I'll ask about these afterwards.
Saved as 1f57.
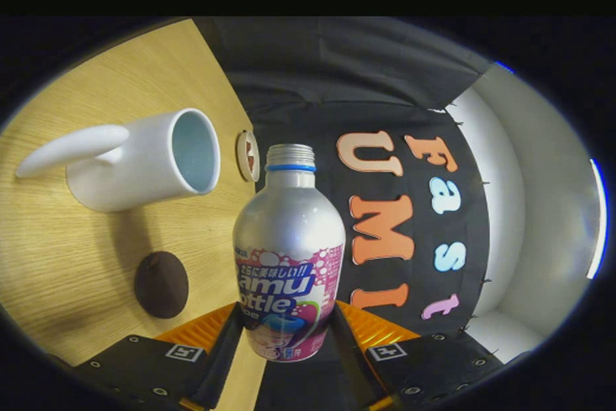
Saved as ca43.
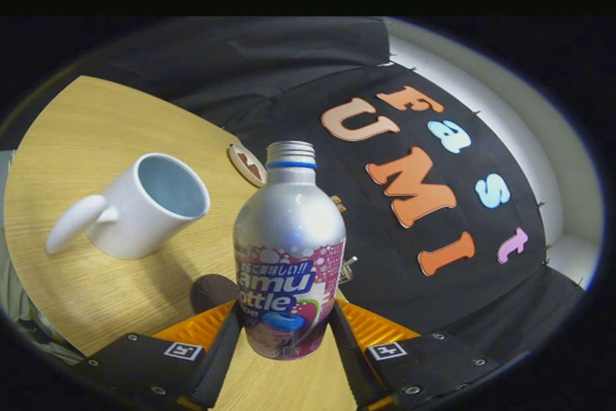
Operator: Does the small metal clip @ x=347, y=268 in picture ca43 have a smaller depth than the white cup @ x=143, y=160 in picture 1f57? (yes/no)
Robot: no
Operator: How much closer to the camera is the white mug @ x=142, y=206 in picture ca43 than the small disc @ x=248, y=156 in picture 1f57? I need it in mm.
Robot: 489mm
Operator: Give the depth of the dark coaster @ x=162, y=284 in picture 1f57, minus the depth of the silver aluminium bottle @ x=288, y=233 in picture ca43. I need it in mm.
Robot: 119mm
